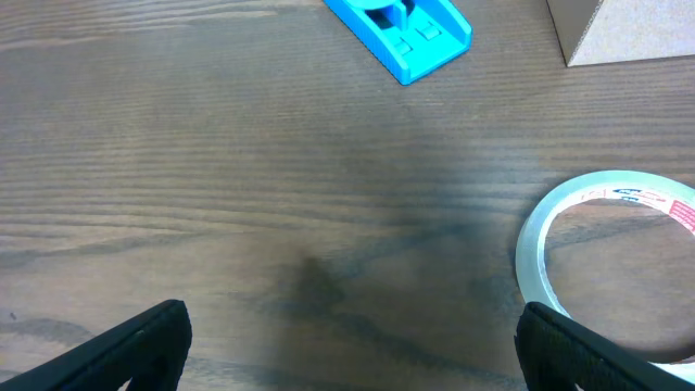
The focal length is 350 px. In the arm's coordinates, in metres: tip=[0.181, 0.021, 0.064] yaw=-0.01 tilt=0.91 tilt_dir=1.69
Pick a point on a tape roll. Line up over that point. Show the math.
Tape roll: at (647, 189)
Where the gripper would land: (373, 338)
Offset right in the image ≈ 0.130 m
Offset up in the image ≈ 0.063 m
Image right, in the arm's axes = (cos(yaw), sin(yaw)) = (cos(-0.01), sin(-0.01)) = (1.000, -0.010)
Image up, in the arm's axes = (-sin(yaw), cos(yaw)) = (0.010, 1.000)
Move = offset right × image right + offset up × image up = 0.130 × (1.000, -0.010) + 0.063 × (0.010, 1.000) = (0.131, 0.062) m
Target = tip + move = (0.181, 0.021) + (0.131, 0.062) = (0.312, 0.083) m
Distance to move = √(0.131² + 0.062²) = 0.145 m
Lined up already (within 0.02 m)? 0.145 ≥ 0.02, so no
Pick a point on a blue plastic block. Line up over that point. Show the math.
Blue plastic block: at (416, 32)
Where the gripper would land: (373, 338)
Offset right in the image ≈ 0.032 m
Offset up in the image ≈ 0.183 m
Image right, in the arm's axes = (cos(yaw), sin(yaw)) = (cos(-0.01), sin(-0.01)) = (1.000, -0.010)
Image up, in the arm's axes = (-sin(yaw), cos(yaw)) = (0.010, 1.000)
Move = offset right × image right + offset up × image up = 0.032 × (1.000, -0.010) + 0.183 × (0.010, 1.000) = (0.034, 0.183) m
Target = tip + move = (0.181, 0.021) + (0.034, 0.183) = (0.215, 0.204) m
Distance to move = √(0.034² + 0.183²) = 0.186 m
Lined up already (within 0.02 m)? 0.186 ≥ 0.02, so no
